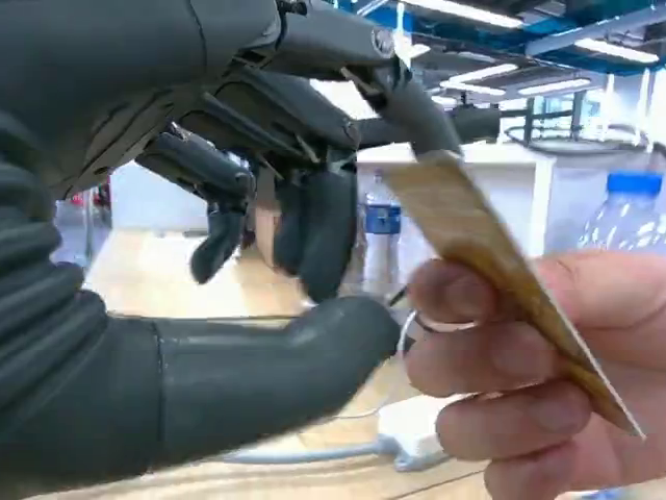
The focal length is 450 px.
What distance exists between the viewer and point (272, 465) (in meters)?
0.324

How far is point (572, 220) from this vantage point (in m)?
0.282

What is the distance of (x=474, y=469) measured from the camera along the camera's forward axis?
31.3cm

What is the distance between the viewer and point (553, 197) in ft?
0.930

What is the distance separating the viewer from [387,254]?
2.123 feet

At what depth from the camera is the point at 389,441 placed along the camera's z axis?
327 mm

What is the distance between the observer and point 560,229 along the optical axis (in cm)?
28.0

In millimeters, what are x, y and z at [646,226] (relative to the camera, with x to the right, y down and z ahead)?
(191, -14, 255)

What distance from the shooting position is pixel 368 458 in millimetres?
329

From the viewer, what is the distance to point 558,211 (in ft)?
0.926
